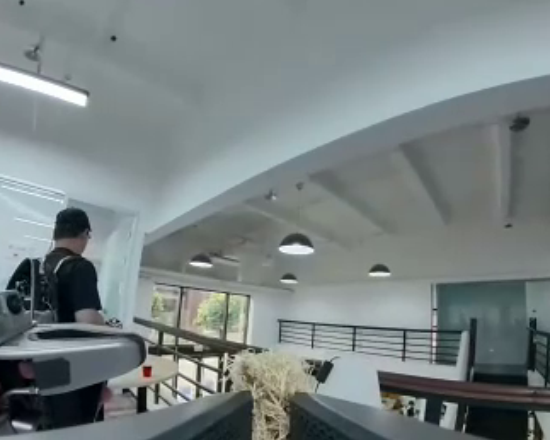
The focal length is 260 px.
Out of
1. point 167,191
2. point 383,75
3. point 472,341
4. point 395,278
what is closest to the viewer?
point 383,75

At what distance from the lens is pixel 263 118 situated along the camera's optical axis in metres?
2.07

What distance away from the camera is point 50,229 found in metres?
2.44

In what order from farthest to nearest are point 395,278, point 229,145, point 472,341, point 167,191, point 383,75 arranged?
point 395,278 > point 472,341 > point 167,191 > point 229,145 > point 383,75

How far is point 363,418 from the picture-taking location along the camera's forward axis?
0.215 ft

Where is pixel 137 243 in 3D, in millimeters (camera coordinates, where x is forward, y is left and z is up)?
(3137, 1810, -254)

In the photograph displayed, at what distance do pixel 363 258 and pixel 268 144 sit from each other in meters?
5.01

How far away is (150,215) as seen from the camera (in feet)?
10.88

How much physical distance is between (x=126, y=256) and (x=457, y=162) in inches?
196.02

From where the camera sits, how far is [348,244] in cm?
615.9

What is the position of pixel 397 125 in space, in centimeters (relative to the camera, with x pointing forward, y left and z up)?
(123.1, -61.2, 49.4)

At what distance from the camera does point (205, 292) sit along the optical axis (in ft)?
20.19

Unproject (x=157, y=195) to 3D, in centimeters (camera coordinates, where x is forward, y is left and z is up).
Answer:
(340.5, 160.9, 37.5)

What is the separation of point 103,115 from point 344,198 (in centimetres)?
398.6

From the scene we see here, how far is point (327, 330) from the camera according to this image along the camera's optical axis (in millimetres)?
6132

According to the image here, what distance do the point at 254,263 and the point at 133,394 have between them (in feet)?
14.51

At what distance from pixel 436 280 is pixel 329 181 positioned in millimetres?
3243

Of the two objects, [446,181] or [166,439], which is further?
[446,181]

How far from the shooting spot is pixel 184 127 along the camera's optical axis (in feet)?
10.96

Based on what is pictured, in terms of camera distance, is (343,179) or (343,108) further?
(343,179)

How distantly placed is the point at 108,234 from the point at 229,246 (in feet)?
9.99

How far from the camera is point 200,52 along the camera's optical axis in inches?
92.95

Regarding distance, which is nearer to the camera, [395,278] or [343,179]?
[343,179]
